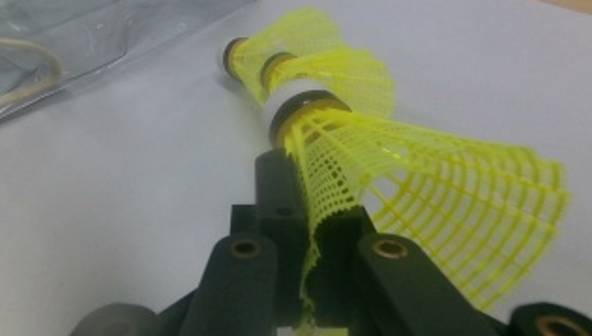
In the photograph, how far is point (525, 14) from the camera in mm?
291

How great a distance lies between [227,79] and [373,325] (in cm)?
22.1

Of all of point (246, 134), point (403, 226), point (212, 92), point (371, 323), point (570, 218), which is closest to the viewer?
point (371, 323)

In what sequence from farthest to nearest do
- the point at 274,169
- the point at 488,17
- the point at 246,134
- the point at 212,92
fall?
the point at 488,17, the point at 212,92, the point at 246,134, the point at 274,169

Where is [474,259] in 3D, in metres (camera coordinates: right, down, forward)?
(0.054, 0.028, 0.129)

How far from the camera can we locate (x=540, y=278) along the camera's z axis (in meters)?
0.17

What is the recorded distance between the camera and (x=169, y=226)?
0.19 m

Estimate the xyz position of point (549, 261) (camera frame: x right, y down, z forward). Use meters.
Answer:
(0.100, 0.037, 0.172)

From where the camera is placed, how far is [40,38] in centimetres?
32.4

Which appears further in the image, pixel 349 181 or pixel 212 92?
pixel 212 92

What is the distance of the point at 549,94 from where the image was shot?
0.24 meters

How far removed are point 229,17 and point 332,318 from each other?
0.29 metres

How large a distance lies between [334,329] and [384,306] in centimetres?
3.1

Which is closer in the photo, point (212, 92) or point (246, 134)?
point (246, 134)

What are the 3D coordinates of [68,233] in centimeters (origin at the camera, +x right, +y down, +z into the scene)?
(-11.3, 3.3, 19.2)

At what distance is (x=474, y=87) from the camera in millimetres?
245

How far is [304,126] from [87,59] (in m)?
0.25

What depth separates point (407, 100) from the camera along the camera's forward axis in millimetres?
241

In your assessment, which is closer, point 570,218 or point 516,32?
point 570,218

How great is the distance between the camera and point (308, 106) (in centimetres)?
12.7

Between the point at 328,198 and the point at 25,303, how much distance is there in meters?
0.16

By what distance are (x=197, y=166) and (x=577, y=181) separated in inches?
7.18

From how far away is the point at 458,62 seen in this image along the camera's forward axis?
0.859 feet
